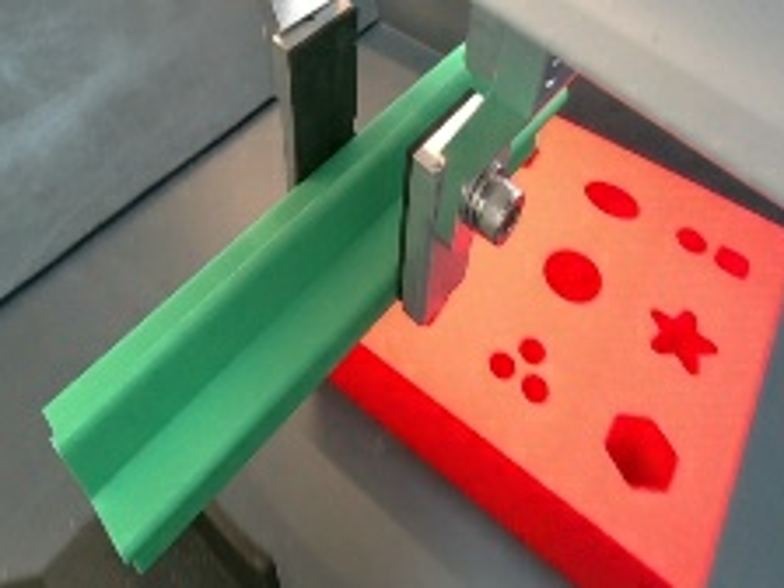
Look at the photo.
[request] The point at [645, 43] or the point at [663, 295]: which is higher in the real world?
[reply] The point at [645, 43].
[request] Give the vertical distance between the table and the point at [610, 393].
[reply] 49 millimeters.
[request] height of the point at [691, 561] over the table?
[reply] 50 millimeters.
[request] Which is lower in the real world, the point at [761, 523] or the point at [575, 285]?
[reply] The point at [761, 523].
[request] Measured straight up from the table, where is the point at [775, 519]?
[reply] 0 millimeters.
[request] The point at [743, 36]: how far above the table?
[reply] 266 millimeters.
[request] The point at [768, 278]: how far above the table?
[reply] 49 millimeters.
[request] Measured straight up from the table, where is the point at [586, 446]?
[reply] 49 millimeters.
